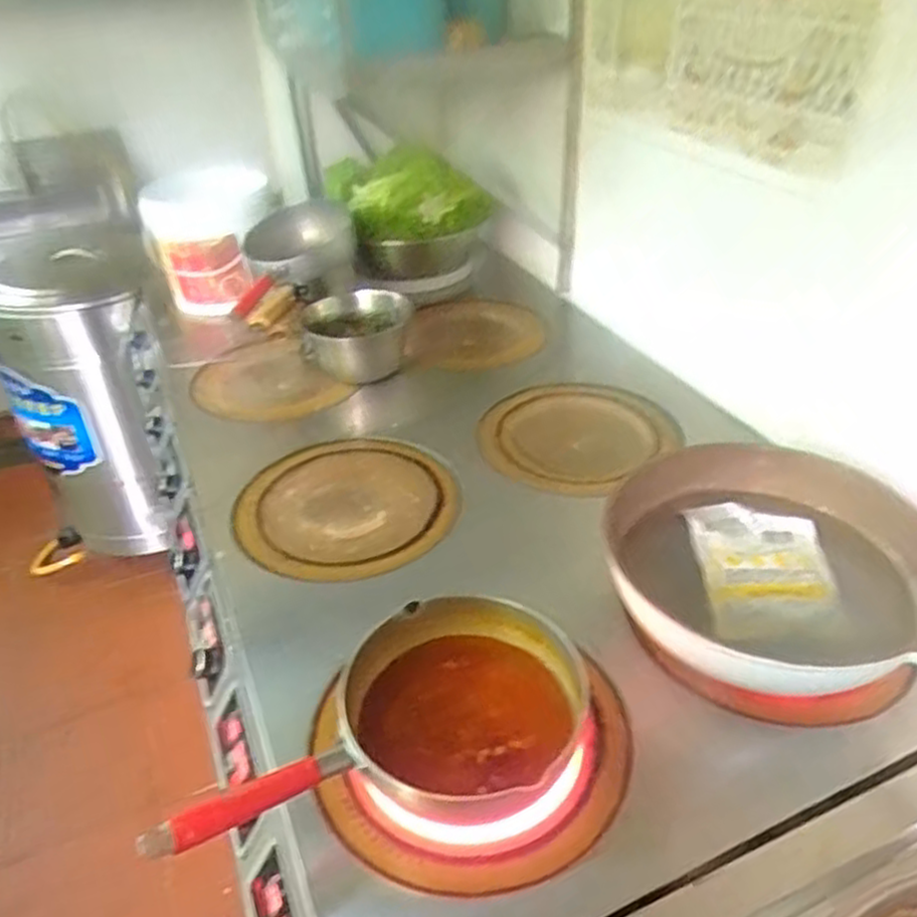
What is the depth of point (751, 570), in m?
0.777
